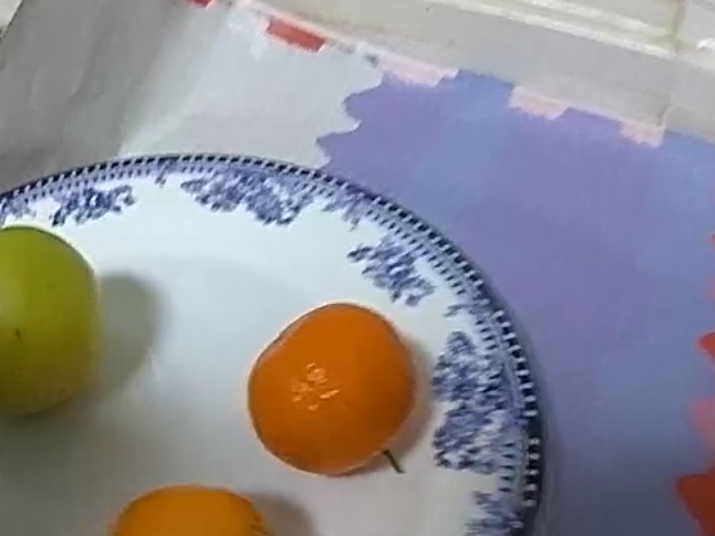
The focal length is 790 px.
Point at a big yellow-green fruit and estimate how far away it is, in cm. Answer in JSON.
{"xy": [14, 327], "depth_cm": 18.7}
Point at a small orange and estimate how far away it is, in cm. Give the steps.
Pixel: (335, 385)
Edge pixels: (272, 452), (394, 330)
Size in the image = √((394 − 272)² + (452 − 330)²) = 173 px
Physical size ≈ 4.0 cm
Depth = focal length × physical size / size in the image = 790 × 4.0 / 173 = 18.3 cm
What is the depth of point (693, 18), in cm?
25.5
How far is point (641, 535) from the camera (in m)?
0.182
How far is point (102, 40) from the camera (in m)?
0.284
